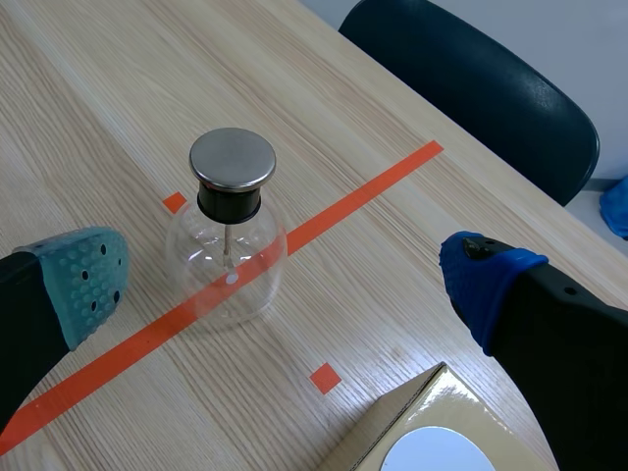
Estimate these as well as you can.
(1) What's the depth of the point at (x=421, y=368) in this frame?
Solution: 13in.
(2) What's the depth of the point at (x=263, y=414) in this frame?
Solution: 11in.
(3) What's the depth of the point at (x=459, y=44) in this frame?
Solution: 22in.
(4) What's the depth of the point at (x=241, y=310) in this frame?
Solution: 12in.
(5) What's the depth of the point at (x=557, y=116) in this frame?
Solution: 20in.
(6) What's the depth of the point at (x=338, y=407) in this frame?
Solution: 12in.
